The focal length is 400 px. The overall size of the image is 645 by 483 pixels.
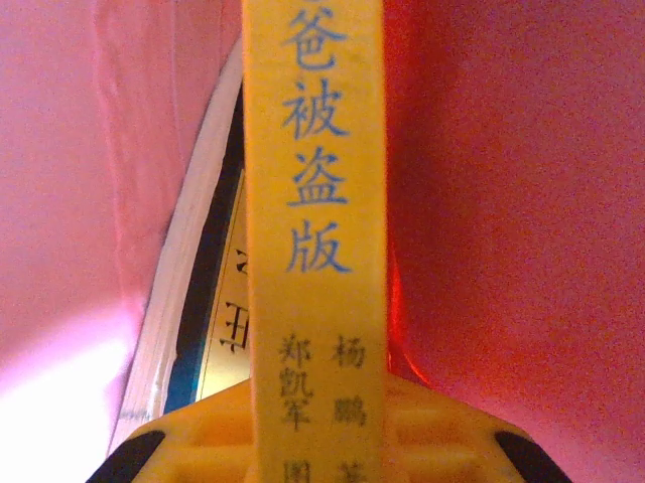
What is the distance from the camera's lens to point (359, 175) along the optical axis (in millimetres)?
48

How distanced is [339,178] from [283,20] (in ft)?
0.066

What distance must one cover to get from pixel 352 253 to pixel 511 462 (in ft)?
0.125

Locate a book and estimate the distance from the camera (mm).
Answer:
(314, 201), 47 mm

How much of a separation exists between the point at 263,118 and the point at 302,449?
0.041m

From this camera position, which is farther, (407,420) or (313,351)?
(407,420)

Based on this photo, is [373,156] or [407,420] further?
[407,420]

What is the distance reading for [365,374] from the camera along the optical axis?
4.8 centimetres

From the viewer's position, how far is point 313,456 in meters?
0.049

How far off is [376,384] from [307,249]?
18mm

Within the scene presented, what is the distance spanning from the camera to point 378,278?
48 millimetres

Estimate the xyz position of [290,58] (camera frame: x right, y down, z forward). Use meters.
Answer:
(-0.004, -0.022, 0.047)

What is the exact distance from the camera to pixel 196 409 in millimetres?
70

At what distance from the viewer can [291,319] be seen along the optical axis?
0.048m

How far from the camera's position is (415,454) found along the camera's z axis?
5.8cm

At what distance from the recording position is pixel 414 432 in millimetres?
70

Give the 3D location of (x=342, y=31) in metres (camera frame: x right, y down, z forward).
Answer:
(0.003, -0.025, 0.047)
